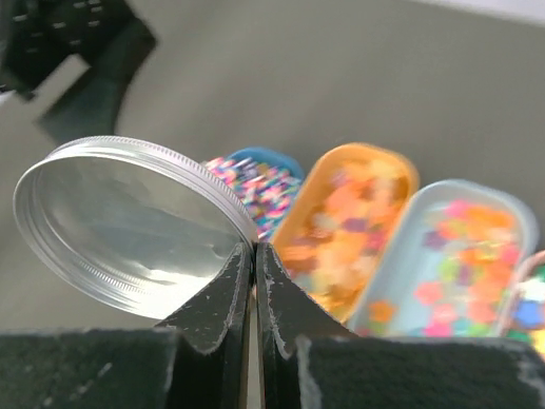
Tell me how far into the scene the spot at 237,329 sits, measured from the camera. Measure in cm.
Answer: 8.0 cm
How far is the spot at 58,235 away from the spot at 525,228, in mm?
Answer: 354 mm
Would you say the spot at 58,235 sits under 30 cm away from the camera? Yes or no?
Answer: Yes
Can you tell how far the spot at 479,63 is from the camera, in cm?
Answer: 48.2 cm
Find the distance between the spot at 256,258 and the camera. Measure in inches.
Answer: 5.3 in
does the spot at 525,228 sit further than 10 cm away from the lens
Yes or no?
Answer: Yes
